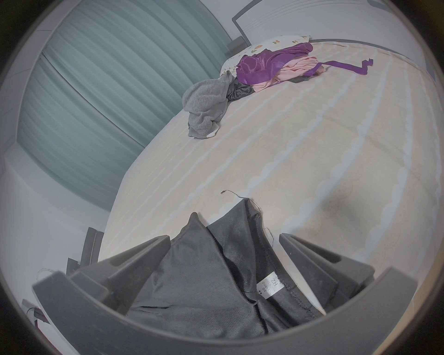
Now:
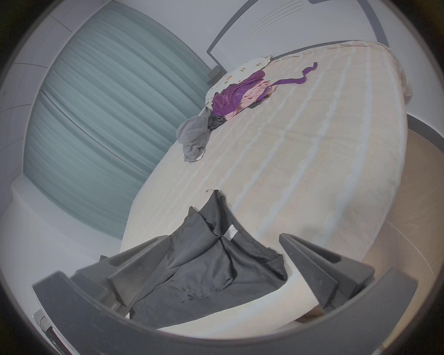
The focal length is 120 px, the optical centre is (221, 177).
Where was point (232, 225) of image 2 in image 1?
[273, 274]
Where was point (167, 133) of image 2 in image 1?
[170, 102]
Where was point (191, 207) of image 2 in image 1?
[194, 214]
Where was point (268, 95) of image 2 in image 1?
[319, 73]
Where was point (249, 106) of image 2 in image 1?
[291, 79]
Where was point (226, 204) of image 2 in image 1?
[262, 230]
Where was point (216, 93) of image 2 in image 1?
[245, 56]
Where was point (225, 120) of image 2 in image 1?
[253, 91]
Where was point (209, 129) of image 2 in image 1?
[228, 99]
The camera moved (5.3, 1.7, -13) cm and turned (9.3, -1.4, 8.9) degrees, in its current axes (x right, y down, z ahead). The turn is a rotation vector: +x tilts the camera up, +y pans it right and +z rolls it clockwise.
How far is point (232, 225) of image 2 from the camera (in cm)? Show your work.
Match in image 1: (273, 274)
Lens distortion: too large to triangulate
Estimated depth ≈ 20.8 cm
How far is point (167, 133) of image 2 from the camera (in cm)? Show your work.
Match in image 1: (170, 102)
Lens distortion: too large to triangulate
Estimated depth ≈ 146.0 cm
